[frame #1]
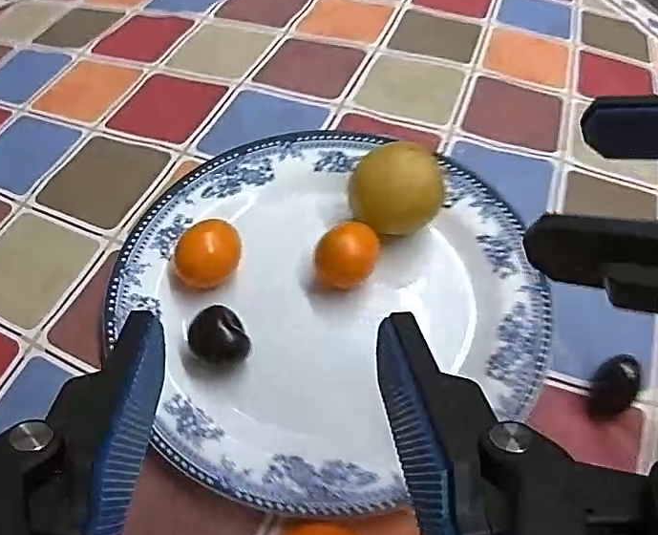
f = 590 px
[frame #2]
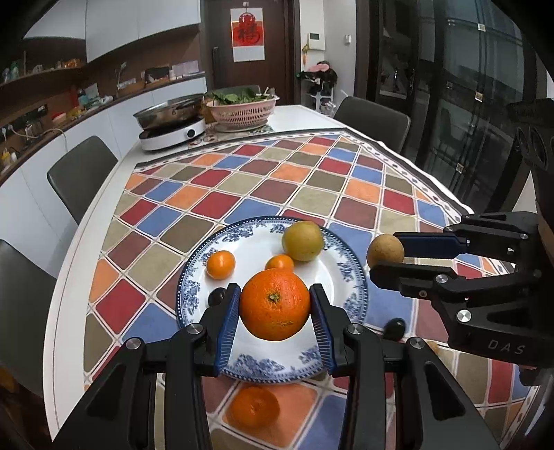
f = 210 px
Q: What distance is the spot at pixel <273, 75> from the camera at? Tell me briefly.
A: Looks like 1820 mm.
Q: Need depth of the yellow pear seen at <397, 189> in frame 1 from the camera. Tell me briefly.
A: The yellow pear seen at <397, 189> in frame 1 sits about 282 mm away.
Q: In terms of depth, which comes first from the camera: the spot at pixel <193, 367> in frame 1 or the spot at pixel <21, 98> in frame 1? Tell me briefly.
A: It looks like the spot at pixel <193, 367> in frame 1 is nearer.
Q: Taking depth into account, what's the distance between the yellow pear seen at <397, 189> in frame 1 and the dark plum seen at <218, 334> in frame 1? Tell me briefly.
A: ~109 mm
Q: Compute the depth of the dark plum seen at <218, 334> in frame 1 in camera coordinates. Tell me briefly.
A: Roughly 252 mm.
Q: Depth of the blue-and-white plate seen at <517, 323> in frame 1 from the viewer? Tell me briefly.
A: Close to 269 mm.
